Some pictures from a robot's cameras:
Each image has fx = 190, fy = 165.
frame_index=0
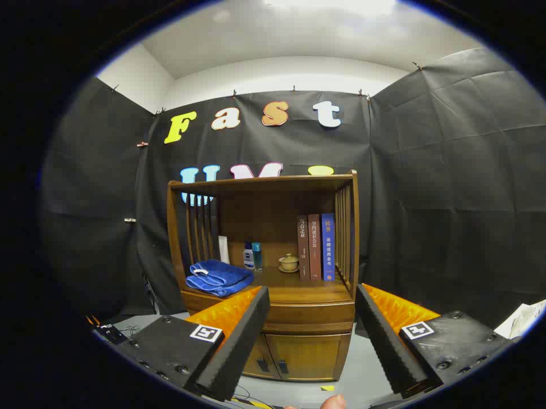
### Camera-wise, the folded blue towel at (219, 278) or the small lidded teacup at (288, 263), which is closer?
The folded blue towel

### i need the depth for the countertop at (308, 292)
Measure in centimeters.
49.3 centimeters

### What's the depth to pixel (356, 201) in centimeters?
42.5 centimeters

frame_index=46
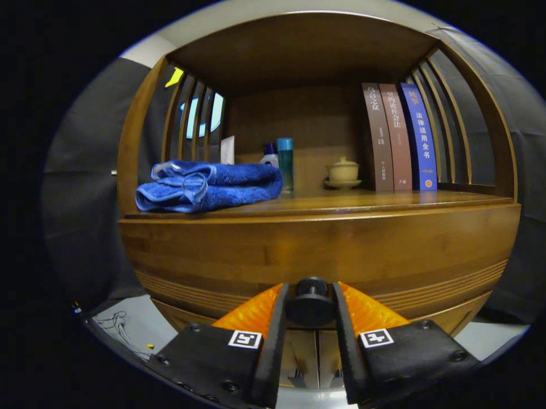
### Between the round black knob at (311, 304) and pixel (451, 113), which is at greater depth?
Pixel (451, 113)

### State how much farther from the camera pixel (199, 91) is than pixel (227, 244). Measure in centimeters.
21.4 centimeters

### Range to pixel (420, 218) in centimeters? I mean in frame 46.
11.5 centimeters

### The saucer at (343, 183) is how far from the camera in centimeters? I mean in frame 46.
37.4 centimeters

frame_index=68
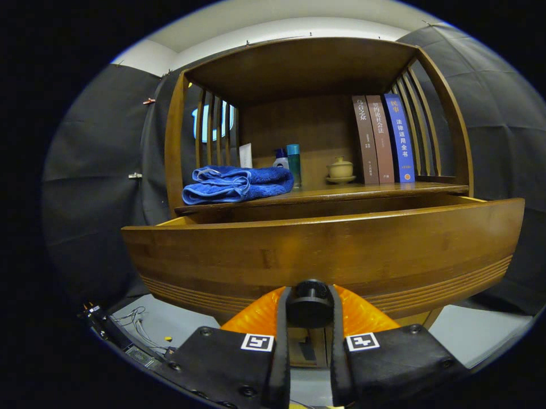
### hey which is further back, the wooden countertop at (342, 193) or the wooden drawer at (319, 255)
The wooden countertop

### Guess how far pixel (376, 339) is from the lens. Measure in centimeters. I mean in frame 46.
4.9 centimeters

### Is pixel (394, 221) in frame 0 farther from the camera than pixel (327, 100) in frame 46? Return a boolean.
True

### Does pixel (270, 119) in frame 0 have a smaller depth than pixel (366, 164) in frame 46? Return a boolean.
False

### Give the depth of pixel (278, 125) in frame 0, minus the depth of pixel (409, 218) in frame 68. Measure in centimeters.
111.0 centimeters

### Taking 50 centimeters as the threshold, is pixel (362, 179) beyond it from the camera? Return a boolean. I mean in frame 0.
True

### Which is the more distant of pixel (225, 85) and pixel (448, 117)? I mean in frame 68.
Pixel (225, 85)

